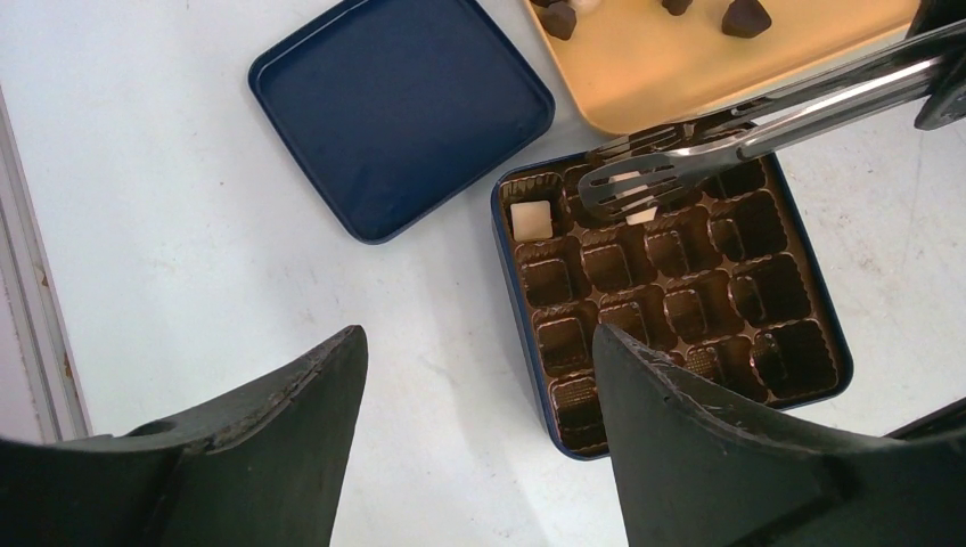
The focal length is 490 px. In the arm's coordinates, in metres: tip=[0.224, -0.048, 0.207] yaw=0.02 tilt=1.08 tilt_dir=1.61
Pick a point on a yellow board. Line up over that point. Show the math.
Yellow board: pixel (652, 67)
Where the gripper would land: (494, 355)
Gap right in the picture ≈ 0.127 m
Gap up in the picture ≈ 0.221 m
Picture right, in the arm's axes = (cos(yaw), sin(yaw)) = (cos(0.02), sin(0.02)) = (1.000, 0.020)
Picture up, in the arm's axes = (-sin(yaw), cos(yaw)) = (-0.020, 1.000)
Move = gap right × picture right + gap up × picture up = 0.127 × (1.000, 0.020) + 0.221 × (-0.020, 1.000) = (0.123, 0.224) m
Target = tip + move = (0.224, -0.048) + (0.123, 0.224) = (0.347, 0.176) m
Length of the move = √(0.123² + 0.224²) = 0.256 m
Lined up to begin with (within 0.02 m)? 0.256 ≥ 0.02, so no
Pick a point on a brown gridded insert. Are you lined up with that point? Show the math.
Brown gridded insert: pixel (695, 278)
Where the gripper would land: (494, 355)
Gap right in the picture ≈ 0.135 m
Gap up in the picture ≈ 0.047 m
Picture right, in the arm's axes = (cos(yaw), sin(yaw)) = (cos(0.02), sin(0.02)) = (1.000, 0.020)
Picture up, in the arm's axes = (-sin(yaw), cos(yaw)) = (-0.020, 1.000)
Move = gap right × picture right + gap up × picture up = 0.135 × (1.000, 0.020) + 0.047 × (-0.020, 1.000) = (0.134, 0.050) m
Target = tip + move = (0.224, -0.048) + (0.134, 0.050) = (0.358, 0.002) m
Length of the move = √(0.134² + 0.050²) = 0.143 m
Lined up (within 0.02 m)? 0.143 ≥ 0.02, so no
